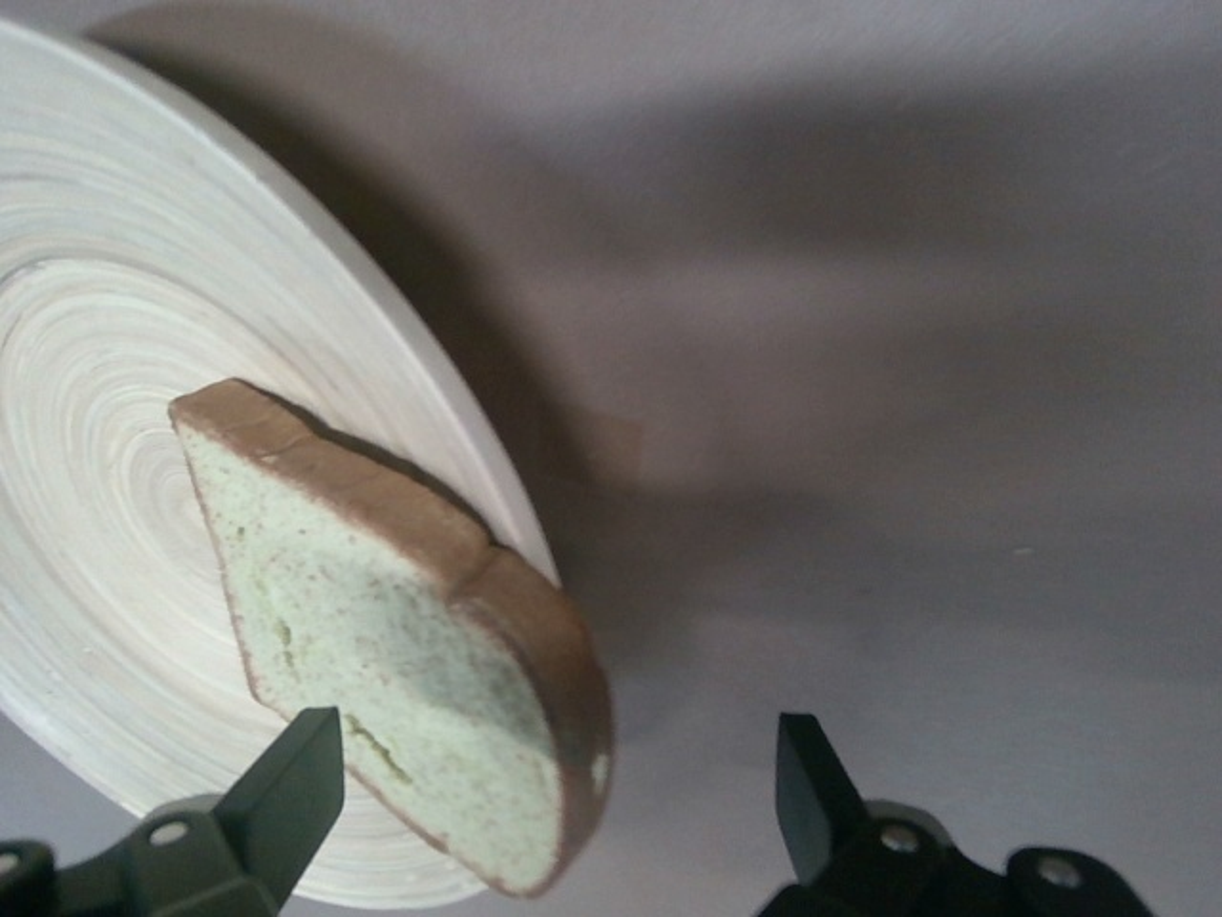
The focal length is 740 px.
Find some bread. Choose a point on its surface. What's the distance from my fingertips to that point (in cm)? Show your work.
Where the fingertips would meet: pixel (567, 730), depth ≈ 16.4 cm
Bread: pixel (379, 606), depth ≈ 17.1 cm
Ahead = object depth - fingertip depth = 17.1 - 16.4 = 0.7 cm
Right of the fingertips ≈ -4.4 cm
Down from the fingertips ≈ -2.6 cm
Distance = √(ahead² + right² + down²) = √(0.7² + (-4.4)² + (-2.6)²) = 5.2 cm
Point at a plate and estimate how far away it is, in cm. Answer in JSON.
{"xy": [172, 266], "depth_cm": 19.2}
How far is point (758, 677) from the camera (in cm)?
21.2
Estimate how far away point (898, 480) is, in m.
0.17
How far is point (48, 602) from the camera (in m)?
0.29
